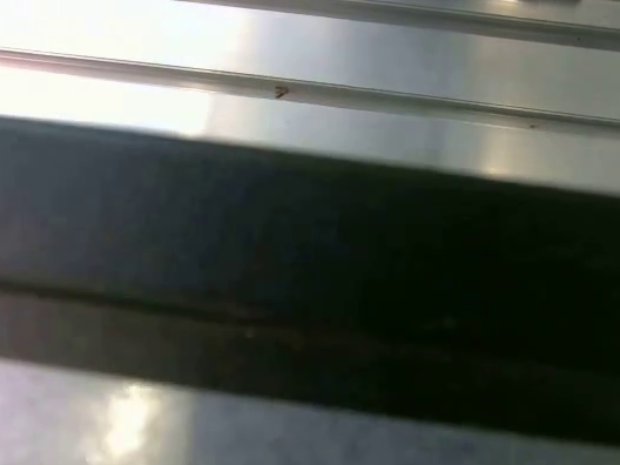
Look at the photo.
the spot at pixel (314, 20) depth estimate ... 0.210 m
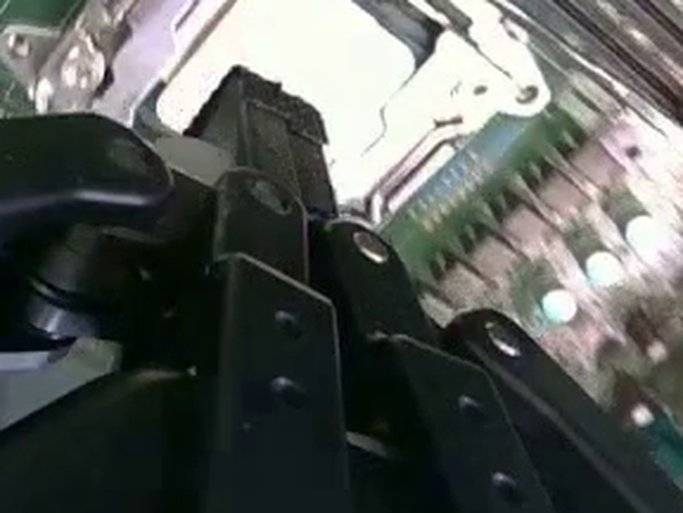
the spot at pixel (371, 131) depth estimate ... 0.205 m
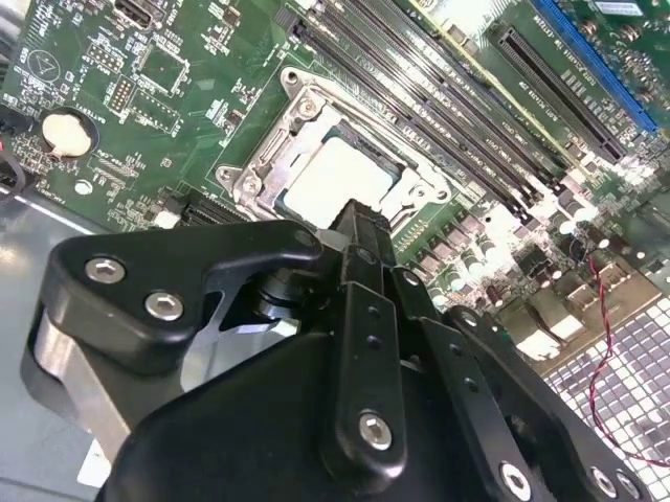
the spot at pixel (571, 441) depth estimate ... 0.087 m
